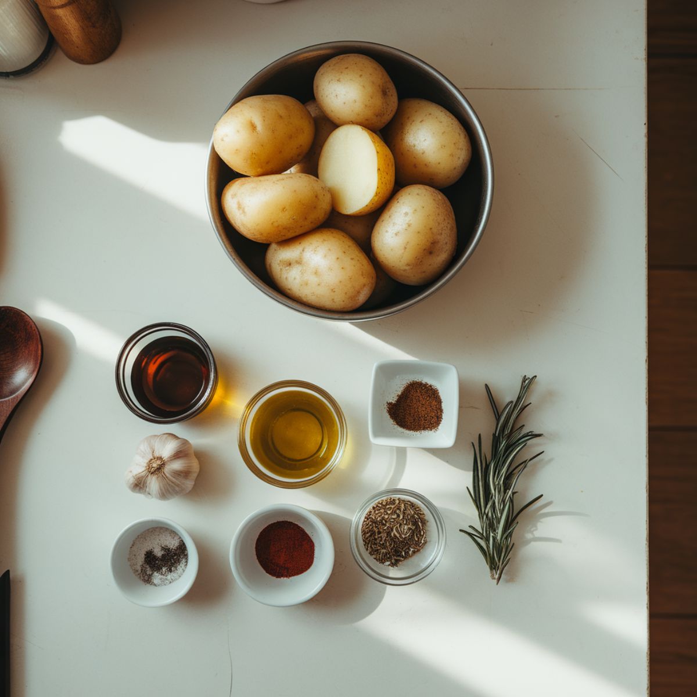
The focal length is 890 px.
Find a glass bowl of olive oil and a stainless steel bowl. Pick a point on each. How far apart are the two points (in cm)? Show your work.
Glass bowl of olive oil: at (292, 434), depth ≈ 74.0 cm
Stainless steel bowl: at (406, 85), depth ≈ 69.9 cm
Difference in the image plane ≈ 29.2 cm
Depth difference = 74.0 - 69.9 = 4.1 cm
Distance = √(difference in the image plane² + depth difference²) = √(29.2² + 4.1²) = 29.5 cm
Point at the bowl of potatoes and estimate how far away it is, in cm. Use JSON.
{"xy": [349, 181], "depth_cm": 66.0}
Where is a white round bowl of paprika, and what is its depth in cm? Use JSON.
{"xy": [281, 554], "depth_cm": 72.1}
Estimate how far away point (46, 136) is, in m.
0.745
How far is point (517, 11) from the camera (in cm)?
73.4
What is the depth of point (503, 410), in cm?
71.3
